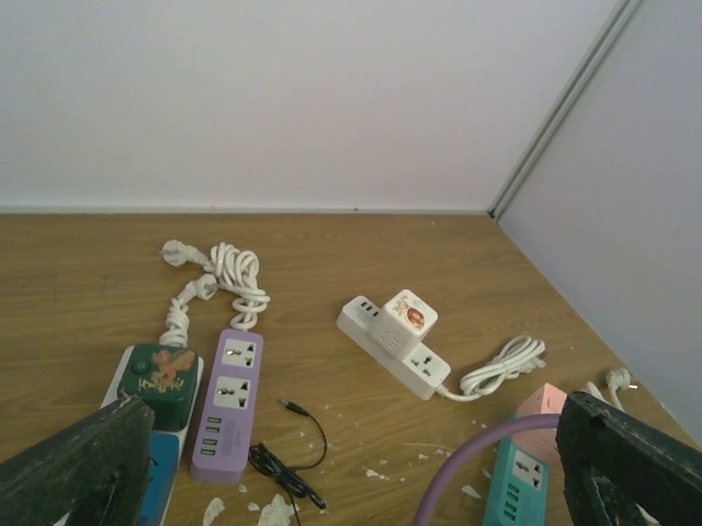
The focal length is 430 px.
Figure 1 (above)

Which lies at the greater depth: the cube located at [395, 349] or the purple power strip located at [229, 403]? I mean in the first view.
The cube.
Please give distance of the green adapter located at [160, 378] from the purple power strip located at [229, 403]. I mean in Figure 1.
Approx. 87 mm.
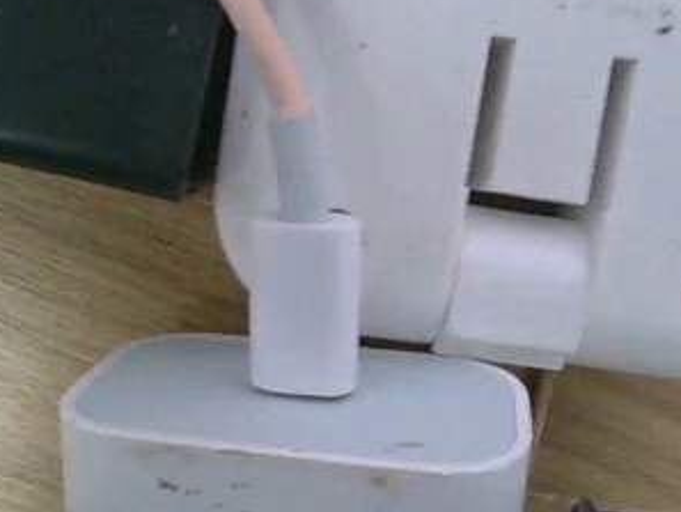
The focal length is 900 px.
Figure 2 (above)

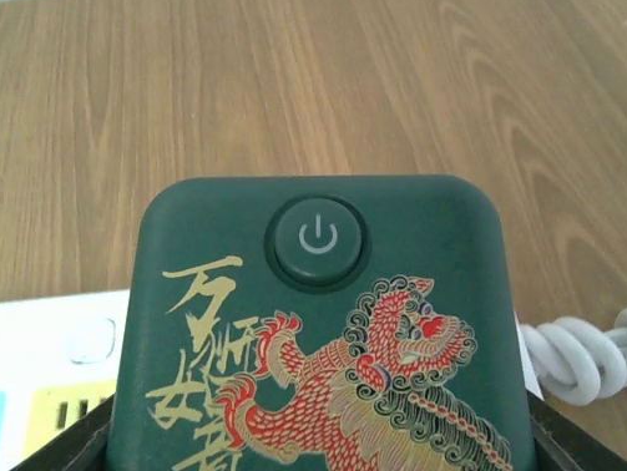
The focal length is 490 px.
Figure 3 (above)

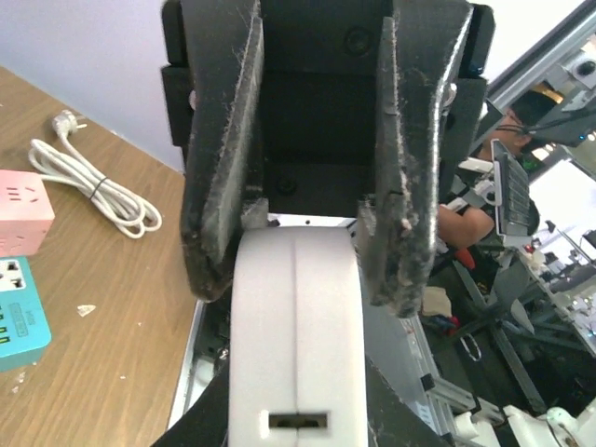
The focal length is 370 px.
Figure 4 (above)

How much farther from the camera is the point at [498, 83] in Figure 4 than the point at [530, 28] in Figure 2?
563 mm.
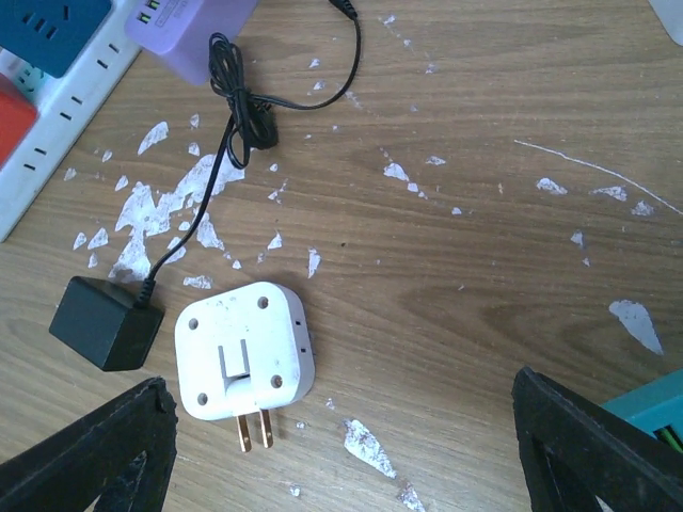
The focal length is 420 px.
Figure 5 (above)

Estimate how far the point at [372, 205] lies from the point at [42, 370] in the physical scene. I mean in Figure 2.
Approx. 45 mm.
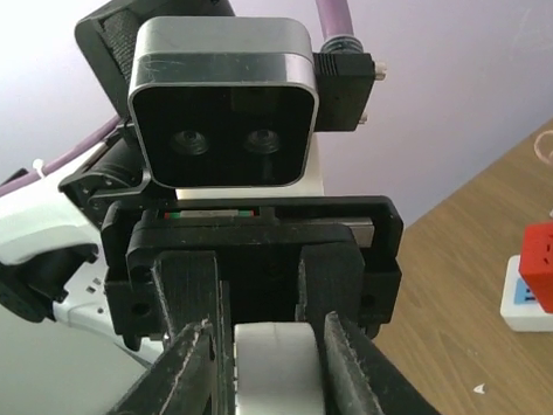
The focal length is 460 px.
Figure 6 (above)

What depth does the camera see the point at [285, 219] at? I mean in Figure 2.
Approx. 85 mm.
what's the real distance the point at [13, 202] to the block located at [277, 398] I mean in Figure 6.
Approx. 341 mm.
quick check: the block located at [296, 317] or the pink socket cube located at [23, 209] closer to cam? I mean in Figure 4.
The block.
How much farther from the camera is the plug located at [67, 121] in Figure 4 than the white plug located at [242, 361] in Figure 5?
334 mm.
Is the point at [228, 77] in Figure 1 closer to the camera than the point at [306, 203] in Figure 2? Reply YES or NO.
NO.
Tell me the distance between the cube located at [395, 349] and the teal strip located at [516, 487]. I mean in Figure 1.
Approx. 195 mm.
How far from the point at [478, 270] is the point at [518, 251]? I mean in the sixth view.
Approx. 49 mm.
